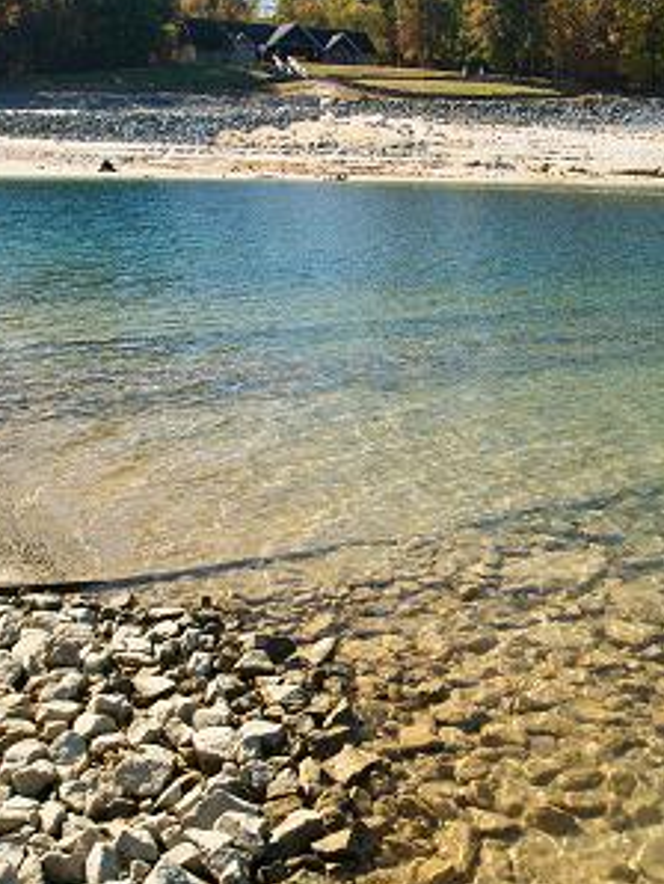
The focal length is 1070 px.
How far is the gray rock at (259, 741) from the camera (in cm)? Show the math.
Opposite edges: (239, 738), (285, 738)
Physical span ≈ 31.0 cm
Span in the image = 285 − 239 = 46 px
Depth = focal length × physical span ÷ span in the image = 1070 × 31.0 ÷ 46 = 721.1 cm
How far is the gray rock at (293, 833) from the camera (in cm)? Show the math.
Opposite edges: (271, 855), (319, 812)
Physical span ≈ 37.8 cm
Span in the image = √((319 − 271)² + (855 − 812)²) = 64 px
Depth = focal length × physical span ÷ span in the image = 1070 × 37.8 ÷ 64 = 632.0 cm
